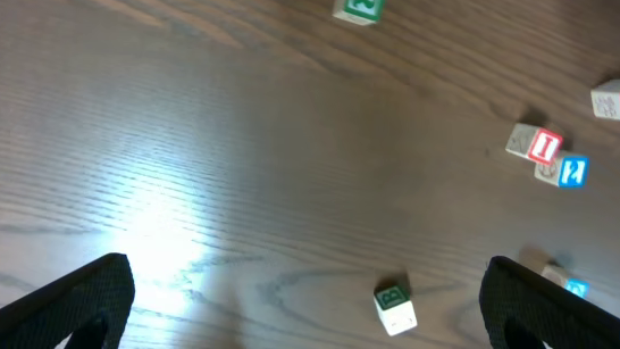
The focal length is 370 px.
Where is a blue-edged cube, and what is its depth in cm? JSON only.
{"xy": [564, 173], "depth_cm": 35.4}
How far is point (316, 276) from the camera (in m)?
0.364
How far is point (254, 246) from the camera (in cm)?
34.5
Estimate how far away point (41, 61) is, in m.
0.280
